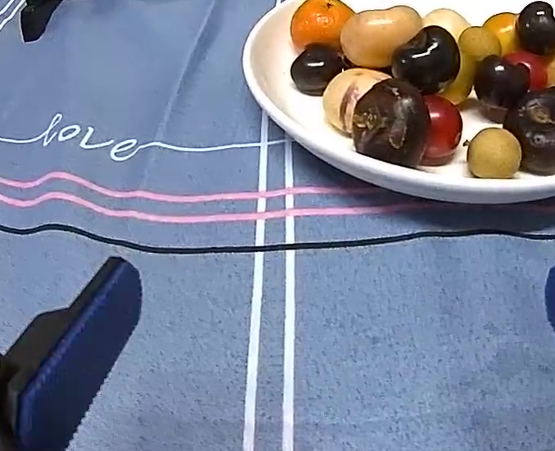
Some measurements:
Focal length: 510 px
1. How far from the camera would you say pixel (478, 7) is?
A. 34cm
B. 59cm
A
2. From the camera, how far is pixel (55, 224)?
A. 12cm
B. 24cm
B
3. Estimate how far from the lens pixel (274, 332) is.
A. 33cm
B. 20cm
B
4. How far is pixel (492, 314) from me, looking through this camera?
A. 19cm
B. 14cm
A
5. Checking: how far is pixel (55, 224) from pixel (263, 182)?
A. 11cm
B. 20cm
A
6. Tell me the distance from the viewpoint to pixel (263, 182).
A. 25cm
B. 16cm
A
